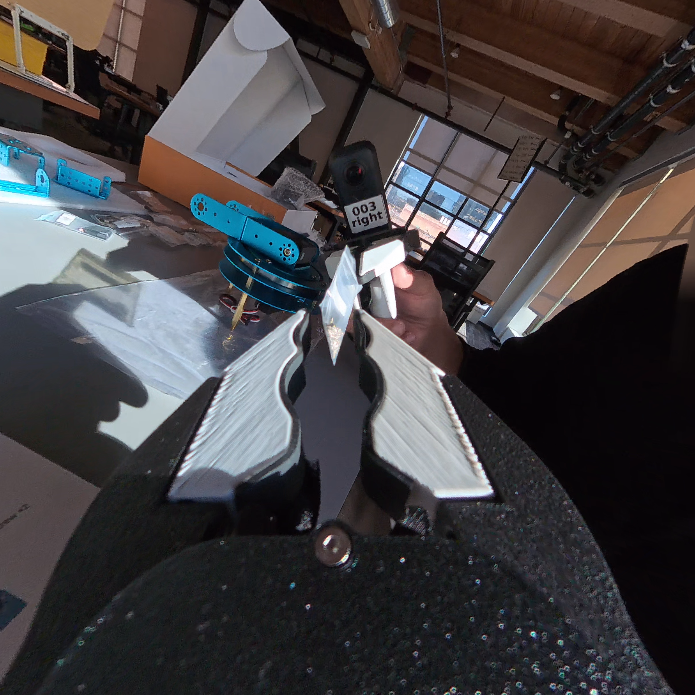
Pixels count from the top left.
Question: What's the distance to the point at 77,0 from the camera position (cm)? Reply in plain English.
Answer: Relative to the camera, the point at 77,0 sits at a depth of 91.9 centimetres.

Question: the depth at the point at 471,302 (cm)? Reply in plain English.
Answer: The distance between the lens and the point at 471,302 is 274.8 centimetres.

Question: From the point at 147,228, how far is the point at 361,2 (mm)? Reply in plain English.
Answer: The vector from the point at 147,228 to the point at 361,2 has a length of 5138 millimetres.

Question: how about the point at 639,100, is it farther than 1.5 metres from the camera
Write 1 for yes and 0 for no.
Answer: 1

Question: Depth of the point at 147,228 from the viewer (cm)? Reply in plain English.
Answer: The camera sees the point at 147,228 at a depth of 41.5 centimetres.

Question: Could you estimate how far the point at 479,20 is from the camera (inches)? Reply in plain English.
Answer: From where the picture was taken, the point at 479,20 is about 147.2 inches away.

